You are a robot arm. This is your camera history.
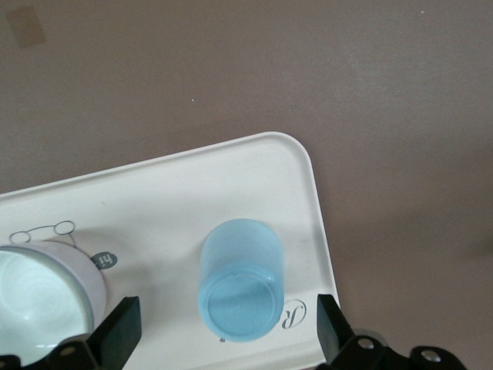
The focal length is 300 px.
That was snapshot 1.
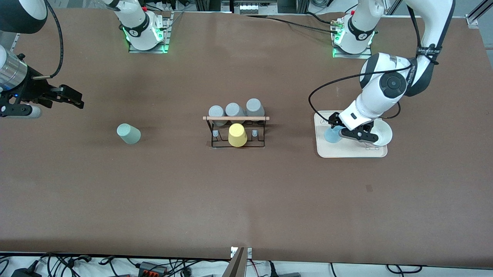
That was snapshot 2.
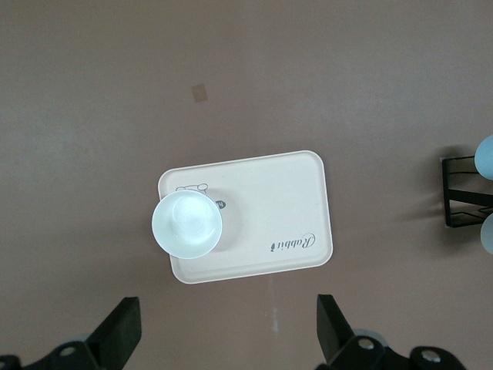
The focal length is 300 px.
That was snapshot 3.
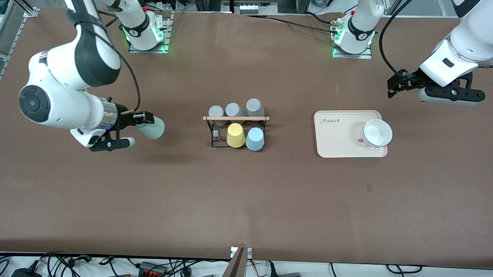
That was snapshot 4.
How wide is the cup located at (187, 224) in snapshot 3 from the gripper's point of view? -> The span of the cup located at (187, 224) in snapshot 3 from edge to edge is 11.9 centimeters.
